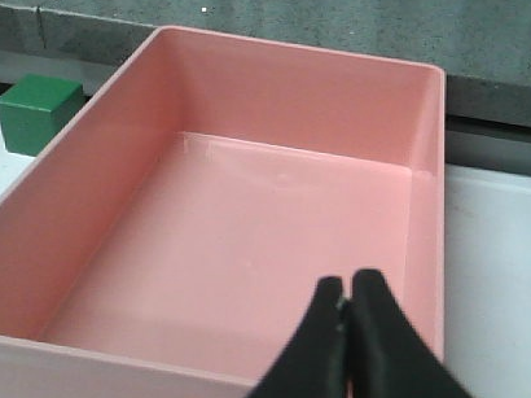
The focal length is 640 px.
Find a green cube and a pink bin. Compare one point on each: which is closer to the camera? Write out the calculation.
Green cube: pixel (36, 106), depth ≈ 51.1 cm
Pink bin: pixel (132, 285), depth ≈ 42.8 cm
Comparison: 42.8 < 51.1
Closer: pink bin
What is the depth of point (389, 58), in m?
0.525
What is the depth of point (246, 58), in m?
0.533
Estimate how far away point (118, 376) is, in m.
0.277
